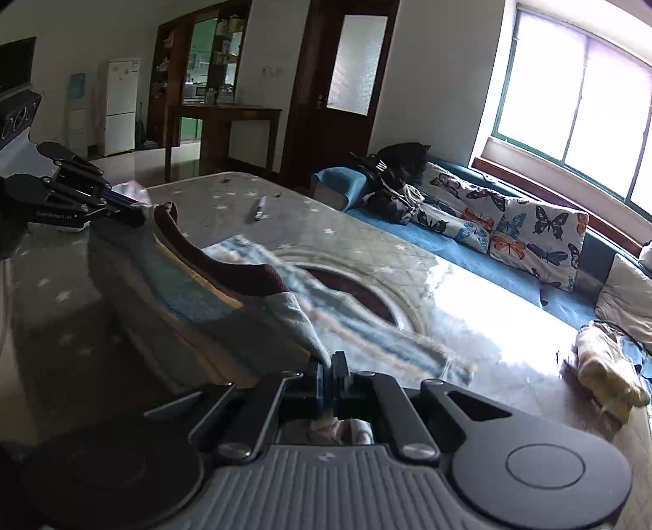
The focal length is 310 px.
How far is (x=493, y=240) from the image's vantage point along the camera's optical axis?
1659 millimetres

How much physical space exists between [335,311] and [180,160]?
148.80 inches

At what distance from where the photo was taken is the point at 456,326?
0.437m

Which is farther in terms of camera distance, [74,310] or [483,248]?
[483,248]

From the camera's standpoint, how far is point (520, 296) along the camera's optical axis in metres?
1.276

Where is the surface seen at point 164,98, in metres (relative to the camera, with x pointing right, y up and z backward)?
(-2.440, 2.578, -3.808)

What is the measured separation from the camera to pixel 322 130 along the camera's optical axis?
2726 millimetres

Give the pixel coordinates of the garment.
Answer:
(192, 295)

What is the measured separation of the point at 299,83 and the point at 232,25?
4.563 feet

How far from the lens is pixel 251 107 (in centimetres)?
263.8

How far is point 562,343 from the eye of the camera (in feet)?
1.441

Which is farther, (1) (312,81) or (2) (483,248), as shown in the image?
(1) (312,81)

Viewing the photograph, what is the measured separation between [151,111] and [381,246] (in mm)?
5143

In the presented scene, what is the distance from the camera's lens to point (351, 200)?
1.602 meters

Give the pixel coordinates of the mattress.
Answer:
(368, 253)

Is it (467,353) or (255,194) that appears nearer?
(467,353)

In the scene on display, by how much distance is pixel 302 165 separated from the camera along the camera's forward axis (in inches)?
116.26

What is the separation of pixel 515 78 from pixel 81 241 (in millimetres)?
3077

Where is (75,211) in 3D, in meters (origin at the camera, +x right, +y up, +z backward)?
(-0.204, 0.048, -0.192)
